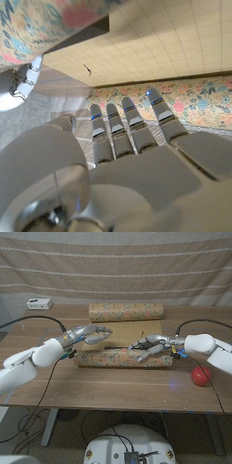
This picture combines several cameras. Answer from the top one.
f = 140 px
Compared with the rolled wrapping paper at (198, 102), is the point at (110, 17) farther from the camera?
nope
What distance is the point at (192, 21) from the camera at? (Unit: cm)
roughly 20.1 cm
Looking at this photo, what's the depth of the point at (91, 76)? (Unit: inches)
roughly 18.0 in
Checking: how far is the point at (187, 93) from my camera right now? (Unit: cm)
roughly 35.6 cm
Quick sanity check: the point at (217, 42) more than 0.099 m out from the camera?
yep
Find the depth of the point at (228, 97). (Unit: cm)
roughly 30.9 cm
